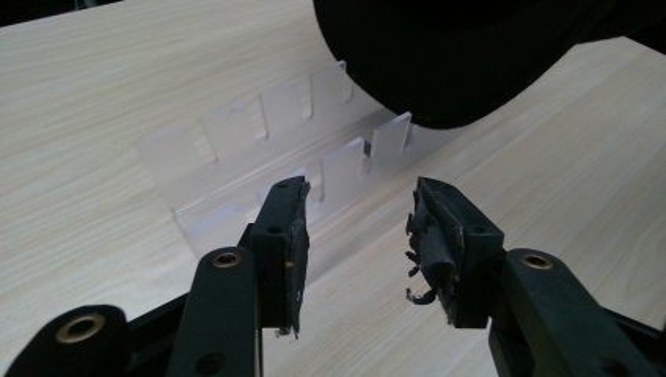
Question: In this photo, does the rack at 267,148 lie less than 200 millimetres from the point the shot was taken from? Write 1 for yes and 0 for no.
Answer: 0

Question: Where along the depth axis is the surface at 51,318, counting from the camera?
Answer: 19.5 centimetres or so.

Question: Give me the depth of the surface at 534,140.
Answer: Looks like 31.2 centimetres.

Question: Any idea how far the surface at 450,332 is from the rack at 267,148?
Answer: About 17.5 centimetres apart.

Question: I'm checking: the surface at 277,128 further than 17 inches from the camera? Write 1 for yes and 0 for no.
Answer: 0

